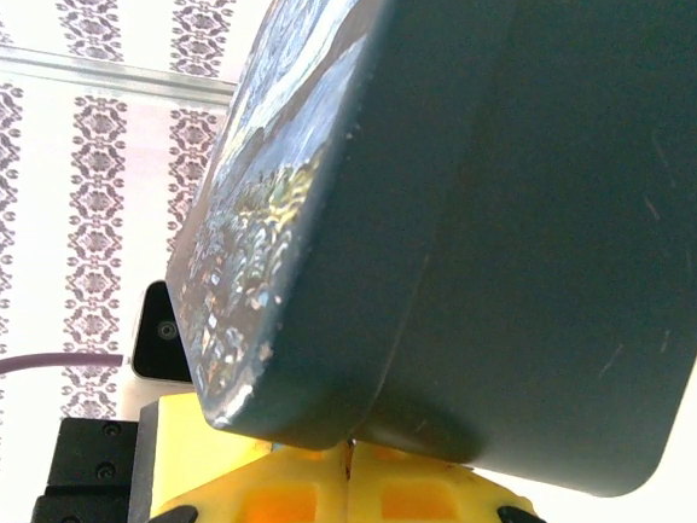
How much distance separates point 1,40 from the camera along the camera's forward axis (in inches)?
25.01

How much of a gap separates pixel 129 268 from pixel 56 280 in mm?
96

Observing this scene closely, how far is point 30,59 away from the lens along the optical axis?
65.9cm

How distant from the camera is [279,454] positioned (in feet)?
0.256

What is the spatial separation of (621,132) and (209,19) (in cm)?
64.7

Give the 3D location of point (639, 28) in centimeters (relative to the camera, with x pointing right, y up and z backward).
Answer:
(4.0, 3.2, -6.6)

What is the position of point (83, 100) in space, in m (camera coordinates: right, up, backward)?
(-0.390, 0.237, -0.700)

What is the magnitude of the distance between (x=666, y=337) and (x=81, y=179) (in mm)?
763

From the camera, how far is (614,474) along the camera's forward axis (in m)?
0.081

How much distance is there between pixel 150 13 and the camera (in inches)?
23.37

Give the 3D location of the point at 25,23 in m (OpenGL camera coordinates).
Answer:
(-0.410, 0.302, -0.605)

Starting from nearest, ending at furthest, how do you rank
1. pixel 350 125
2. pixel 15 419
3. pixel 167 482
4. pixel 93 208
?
pixel 350 125 < pixel 167 482 < pixel 15 419 < pixel 93 208

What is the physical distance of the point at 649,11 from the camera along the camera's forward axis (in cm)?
6.6

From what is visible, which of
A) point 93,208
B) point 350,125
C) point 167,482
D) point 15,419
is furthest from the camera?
point 93,208

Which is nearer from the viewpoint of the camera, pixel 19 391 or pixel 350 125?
pixel 350 125

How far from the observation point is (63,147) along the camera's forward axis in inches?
26.84

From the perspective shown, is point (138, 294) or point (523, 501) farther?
point (138, 294)

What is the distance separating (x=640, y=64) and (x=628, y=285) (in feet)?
0.104

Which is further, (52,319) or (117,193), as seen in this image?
(117,193)

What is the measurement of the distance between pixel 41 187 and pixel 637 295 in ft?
2.519

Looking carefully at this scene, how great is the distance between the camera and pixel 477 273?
2.53 inches

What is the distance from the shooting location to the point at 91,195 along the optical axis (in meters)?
0.688

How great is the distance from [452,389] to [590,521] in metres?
0.103
